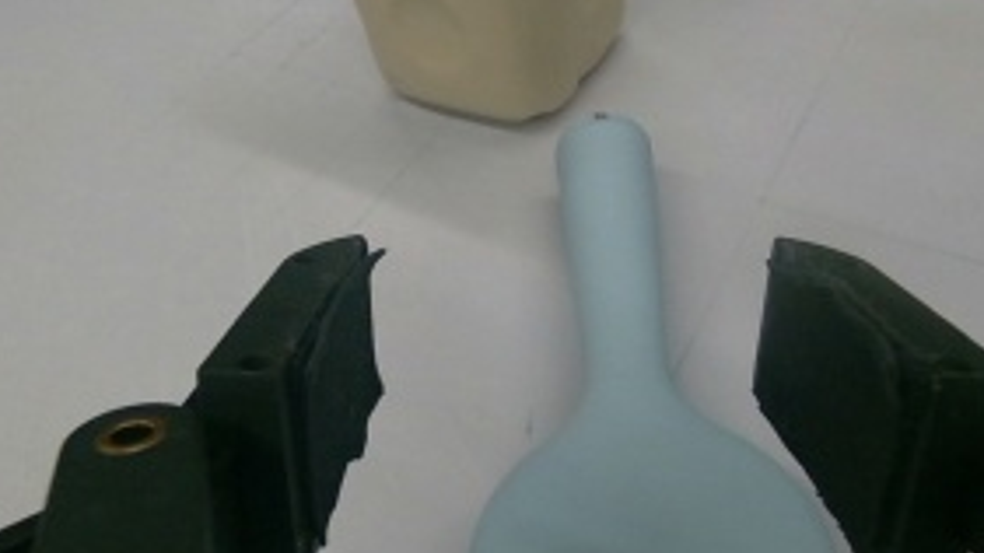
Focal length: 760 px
> Does the brush handle fit in 40 mm of space side to side? (yes/no)
Yes
> Tell me how far into the scene the brush handle sits, measured from the camera. A rough figure will do. Tell me briefly.
The depth is 219 mm.
